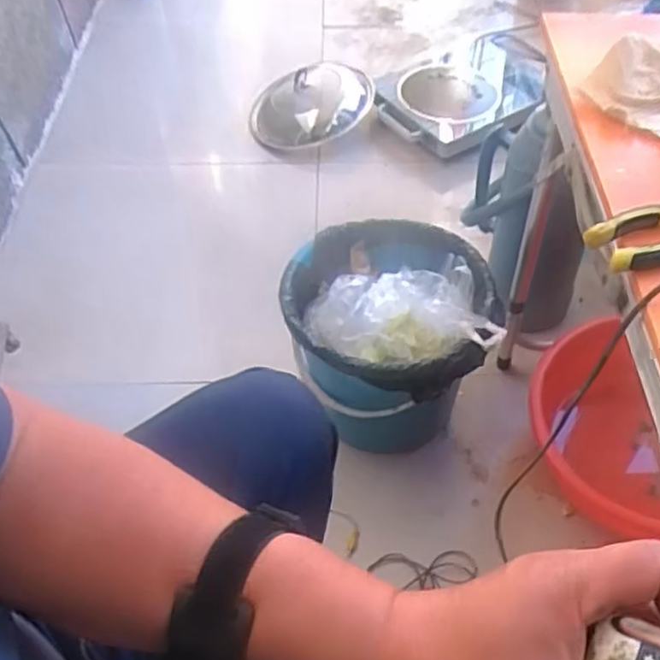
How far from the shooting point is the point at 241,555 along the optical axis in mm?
286

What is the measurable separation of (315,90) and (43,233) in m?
0.673

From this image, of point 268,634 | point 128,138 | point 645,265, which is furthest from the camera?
point 128,138

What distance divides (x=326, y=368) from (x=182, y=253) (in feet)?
2.632

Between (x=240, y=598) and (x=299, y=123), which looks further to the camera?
(x=299, y=123)

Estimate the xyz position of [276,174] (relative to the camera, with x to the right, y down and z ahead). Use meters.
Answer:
(-0.111, -0.338, 1.581)

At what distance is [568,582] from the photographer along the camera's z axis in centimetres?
24.0

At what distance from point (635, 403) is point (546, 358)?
0.602ft

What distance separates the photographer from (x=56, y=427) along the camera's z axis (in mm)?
323

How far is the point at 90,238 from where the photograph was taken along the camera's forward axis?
152.2 centimetres

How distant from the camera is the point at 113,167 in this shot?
1.657m

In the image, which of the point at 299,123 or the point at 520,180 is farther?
the point at 299,123

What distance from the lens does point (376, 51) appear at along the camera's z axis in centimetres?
190.4

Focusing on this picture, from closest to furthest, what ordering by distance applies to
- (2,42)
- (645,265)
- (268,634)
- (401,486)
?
(268,634) < (645,265) < (401,486) < (2,42)

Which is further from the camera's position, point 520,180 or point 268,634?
point 520,180

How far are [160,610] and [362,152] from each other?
1372mm

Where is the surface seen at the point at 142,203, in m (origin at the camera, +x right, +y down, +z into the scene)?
(-0.416, -0.274, 1.624)

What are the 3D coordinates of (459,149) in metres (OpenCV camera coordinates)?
(0.285, -0.383, 1.483)

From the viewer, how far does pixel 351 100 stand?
5.208ft

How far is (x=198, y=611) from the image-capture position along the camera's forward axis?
0.908ft

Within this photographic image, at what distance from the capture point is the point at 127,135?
5.798ft

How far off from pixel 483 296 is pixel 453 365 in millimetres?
109

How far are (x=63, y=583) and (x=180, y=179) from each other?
1476 mm
